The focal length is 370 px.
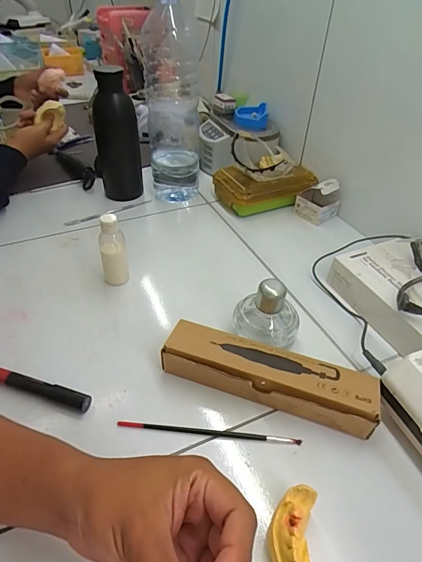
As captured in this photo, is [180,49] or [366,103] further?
[366,103]

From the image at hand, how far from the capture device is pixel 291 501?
289 millimetres

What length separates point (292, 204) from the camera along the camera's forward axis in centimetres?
66.1

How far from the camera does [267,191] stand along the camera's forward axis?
0.632m

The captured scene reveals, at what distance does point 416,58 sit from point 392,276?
1.139 feet

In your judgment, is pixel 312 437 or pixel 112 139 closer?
pixel 312 437

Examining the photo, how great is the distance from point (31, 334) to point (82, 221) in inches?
9.56

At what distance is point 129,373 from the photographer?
401mm

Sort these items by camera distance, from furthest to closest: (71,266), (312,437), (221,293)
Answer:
(221,293)
(71,266)
(312,437)

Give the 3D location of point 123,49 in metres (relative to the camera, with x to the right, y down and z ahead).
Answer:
(-0.245, -0.652, 1.039)

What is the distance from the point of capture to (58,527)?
233mm

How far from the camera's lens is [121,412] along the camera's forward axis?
367 millimetres

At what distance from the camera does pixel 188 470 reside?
0.732 ft

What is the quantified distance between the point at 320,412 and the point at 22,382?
0.982ft

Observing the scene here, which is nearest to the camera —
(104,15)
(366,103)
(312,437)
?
(312,437)

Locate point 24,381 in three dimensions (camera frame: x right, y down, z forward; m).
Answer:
(-0.192, 0.103, 0.379)

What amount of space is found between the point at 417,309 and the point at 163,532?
1.106 feet

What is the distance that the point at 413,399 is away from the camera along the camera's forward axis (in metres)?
0.328

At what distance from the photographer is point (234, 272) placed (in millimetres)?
805

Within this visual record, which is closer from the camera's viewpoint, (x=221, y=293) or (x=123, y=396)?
(x=123, y=396)

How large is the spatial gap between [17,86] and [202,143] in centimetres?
42.3

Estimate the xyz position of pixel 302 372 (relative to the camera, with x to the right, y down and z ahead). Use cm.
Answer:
(9.0, 9.0, 36.2)

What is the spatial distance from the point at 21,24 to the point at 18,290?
1850 mm
